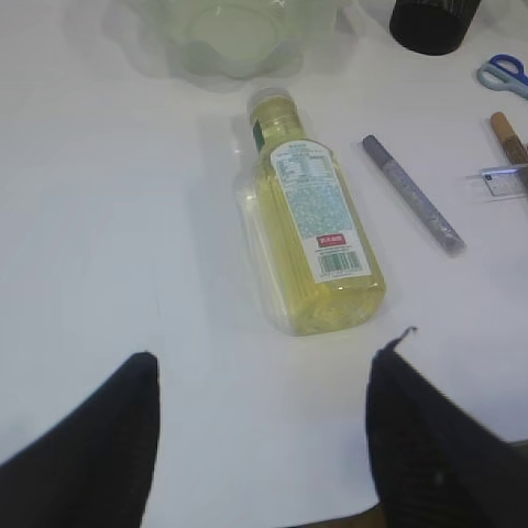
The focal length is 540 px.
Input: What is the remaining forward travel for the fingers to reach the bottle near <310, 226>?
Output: 23.4 cm
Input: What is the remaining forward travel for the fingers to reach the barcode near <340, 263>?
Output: 21.1 cm
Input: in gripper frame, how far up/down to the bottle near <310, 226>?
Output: down by 4.2 cm
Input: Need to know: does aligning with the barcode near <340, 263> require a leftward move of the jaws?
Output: no
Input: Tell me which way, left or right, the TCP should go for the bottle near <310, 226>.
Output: right
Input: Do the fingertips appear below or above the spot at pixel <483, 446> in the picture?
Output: above
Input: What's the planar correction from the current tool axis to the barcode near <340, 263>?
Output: right by 5.0 cm, down by 5.9 cm
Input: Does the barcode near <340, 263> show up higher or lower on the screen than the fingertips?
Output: higher
